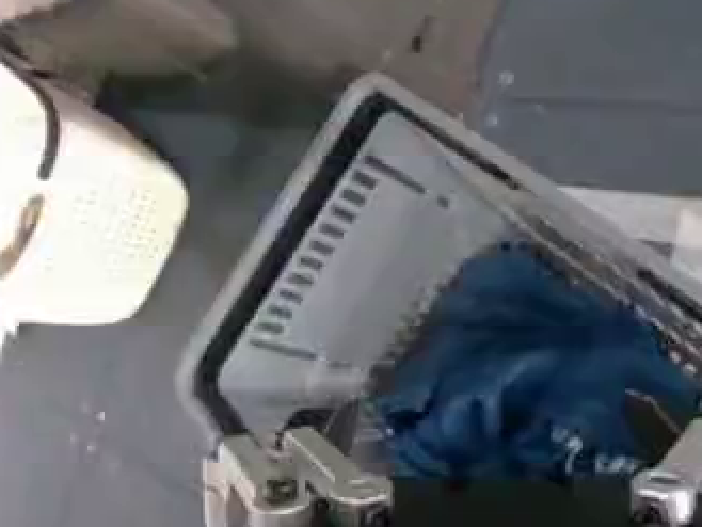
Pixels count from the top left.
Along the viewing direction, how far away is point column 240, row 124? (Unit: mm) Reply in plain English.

Point column 240, row 124 lies at roughly 877 millimetres from the camera.

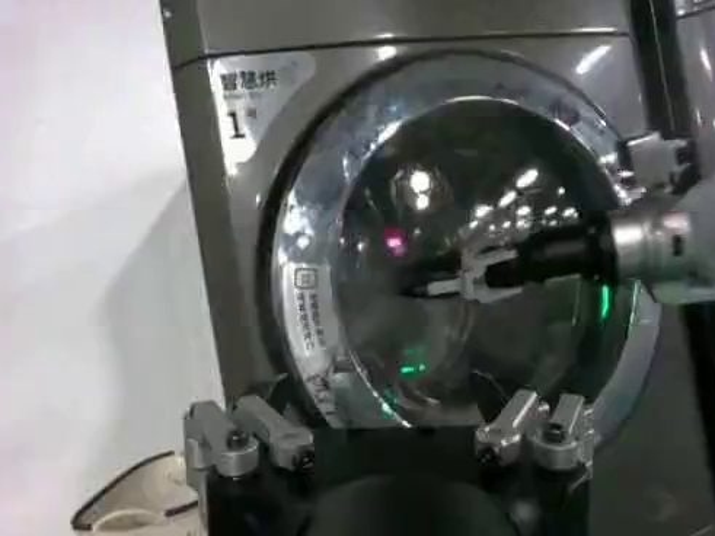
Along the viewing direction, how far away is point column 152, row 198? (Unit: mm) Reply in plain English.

Point column 152, row 198 lies at roughly 1342 millimetres from the camera.

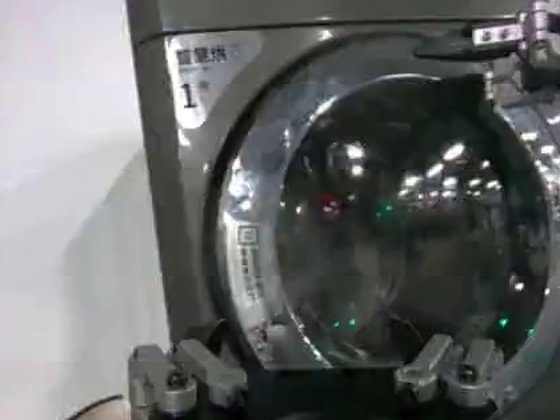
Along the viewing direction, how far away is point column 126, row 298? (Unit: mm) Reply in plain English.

Point column 126, row 298 lies at roughly 1320 millimetres from the camera.

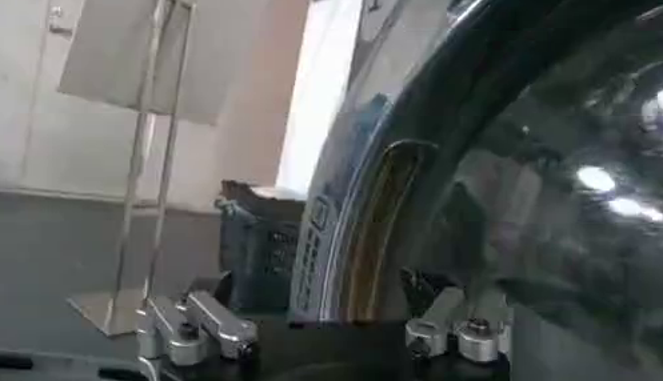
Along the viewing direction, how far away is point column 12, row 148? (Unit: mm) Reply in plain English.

Point column 12, row 148 lies at roughly 3148 millimetres from the camera.

